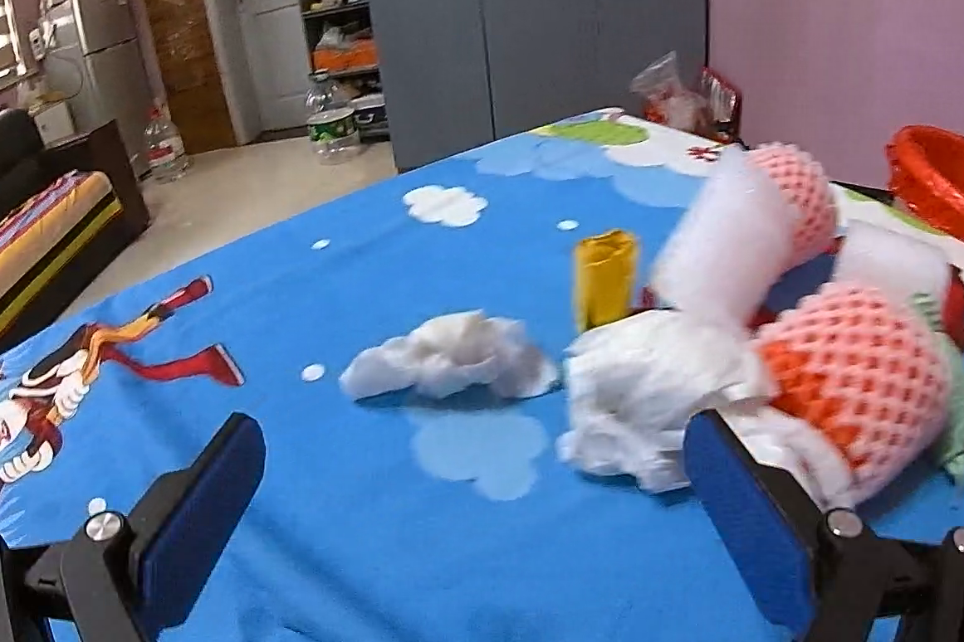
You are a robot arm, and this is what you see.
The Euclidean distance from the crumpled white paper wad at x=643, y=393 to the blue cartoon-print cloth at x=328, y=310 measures 21 cm.
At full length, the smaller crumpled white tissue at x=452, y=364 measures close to 9 cm.
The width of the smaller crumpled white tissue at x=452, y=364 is 4 cm.
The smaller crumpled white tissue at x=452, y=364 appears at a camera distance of 23 cm.
